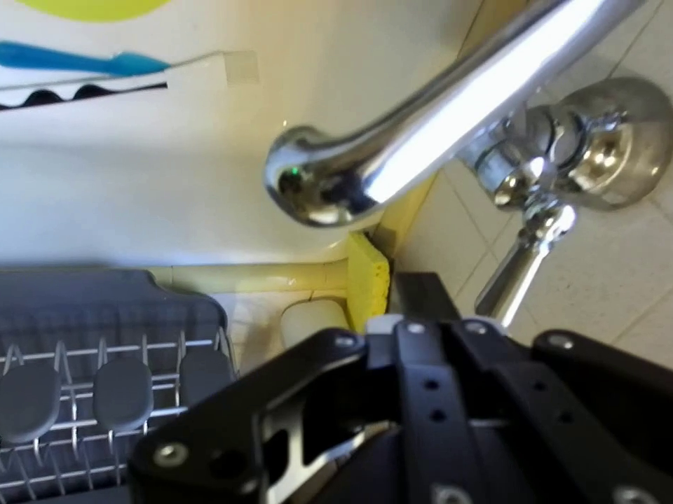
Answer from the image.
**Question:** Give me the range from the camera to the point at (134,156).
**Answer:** 52.9 centimeters.

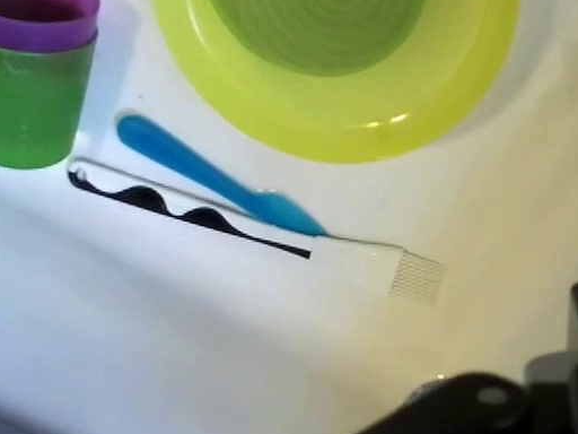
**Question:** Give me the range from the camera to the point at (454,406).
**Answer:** 11.3 centimeters.

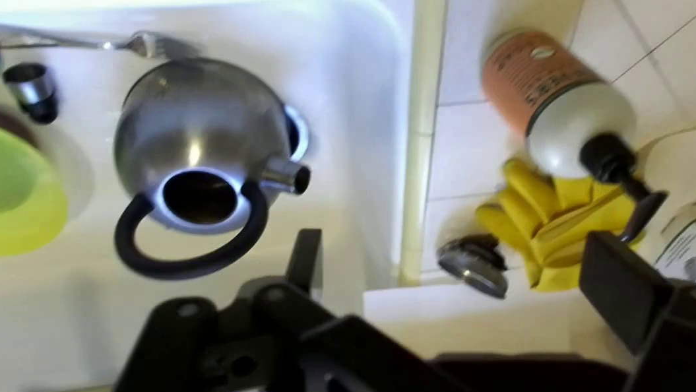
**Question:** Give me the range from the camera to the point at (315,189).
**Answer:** 66.1 centimeters.

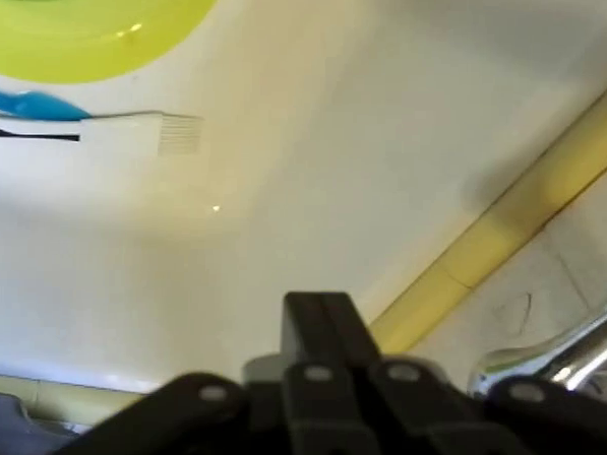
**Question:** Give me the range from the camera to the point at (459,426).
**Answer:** 10.8 centimeters.

